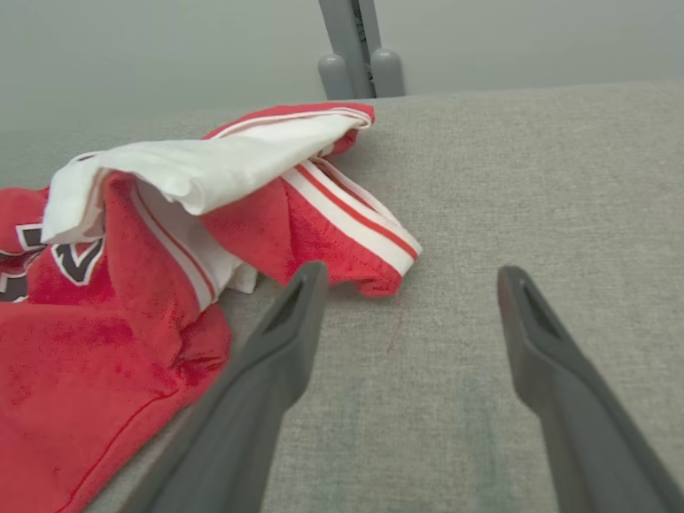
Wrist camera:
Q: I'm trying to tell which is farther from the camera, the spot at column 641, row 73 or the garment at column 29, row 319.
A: the spot at column 641, row 73
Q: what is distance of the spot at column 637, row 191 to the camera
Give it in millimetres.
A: 203 mm
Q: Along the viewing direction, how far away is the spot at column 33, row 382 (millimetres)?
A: 192 mm
